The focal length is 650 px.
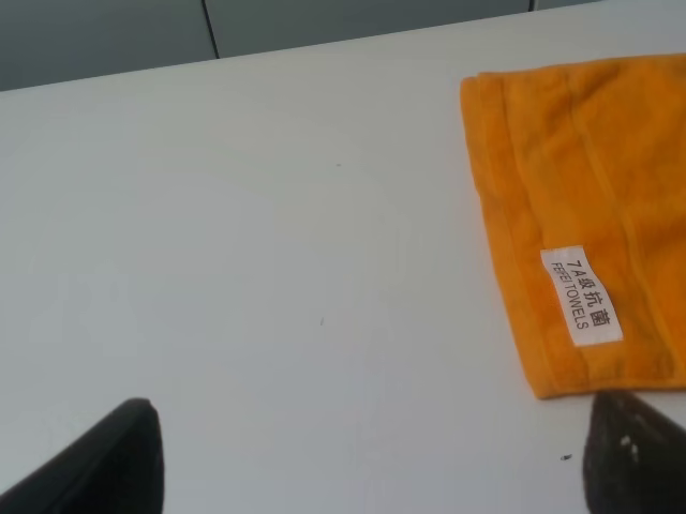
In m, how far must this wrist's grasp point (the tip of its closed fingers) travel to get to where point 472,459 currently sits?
0.29

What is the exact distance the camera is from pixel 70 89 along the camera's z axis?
2.086 feet

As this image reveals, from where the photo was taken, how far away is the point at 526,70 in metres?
0.59

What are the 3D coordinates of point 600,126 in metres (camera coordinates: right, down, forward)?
(0.206, -0.110, 0.537)

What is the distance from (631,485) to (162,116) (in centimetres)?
57.1

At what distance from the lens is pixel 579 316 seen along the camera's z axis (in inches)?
17.01

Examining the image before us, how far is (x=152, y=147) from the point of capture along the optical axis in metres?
0.58

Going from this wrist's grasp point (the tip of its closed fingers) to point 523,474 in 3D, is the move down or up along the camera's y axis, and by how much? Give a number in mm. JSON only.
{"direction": "down", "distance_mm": 96}

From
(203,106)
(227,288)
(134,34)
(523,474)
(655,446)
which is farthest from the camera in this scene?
(134,34)

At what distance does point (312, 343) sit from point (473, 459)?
0.424 feet

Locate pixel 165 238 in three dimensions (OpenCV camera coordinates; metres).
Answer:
(-0.144, -0.018, 0.511)

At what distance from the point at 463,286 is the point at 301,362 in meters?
0.13

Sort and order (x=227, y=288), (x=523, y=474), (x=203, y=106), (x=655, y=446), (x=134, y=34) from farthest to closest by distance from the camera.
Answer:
(x=134, y=34) > (x=203, y=106) > (x=227, y=288) > (x=523, y=474) > (x=655, y=446)

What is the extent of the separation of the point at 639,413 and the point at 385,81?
0.55 m

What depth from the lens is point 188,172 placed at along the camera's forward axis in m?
0.56

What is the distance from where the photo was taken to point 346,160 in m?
0.56

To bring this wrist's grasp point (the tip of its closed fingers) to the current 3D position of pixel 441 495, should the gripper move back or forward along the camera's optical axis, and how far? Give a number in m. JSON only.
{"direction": "forward", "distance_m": 0.255}

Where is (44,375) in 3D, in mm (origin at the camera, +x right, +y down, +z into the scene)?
(-203, 76, 438)

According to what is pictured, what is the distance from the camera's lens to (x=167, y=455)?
400 millimetres

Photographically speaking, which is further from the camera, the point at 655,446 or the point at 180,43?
the point at 180,43

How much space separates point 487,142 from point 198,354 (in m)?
0.29

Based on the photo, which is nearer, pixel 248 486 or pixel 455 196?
pixel 248 486

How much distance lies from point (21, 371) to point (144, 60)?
1.557ft

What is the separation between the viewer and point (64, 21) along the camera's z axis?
2.451ft

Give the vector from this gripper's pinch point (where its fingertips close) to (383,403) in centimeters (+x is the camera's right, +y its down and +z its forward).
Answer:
(1.8, 6.1, 29.2)

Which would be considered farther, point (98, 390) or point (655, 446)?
point (98, 390)

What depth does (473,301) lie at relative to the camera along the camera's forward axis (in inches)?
18.15
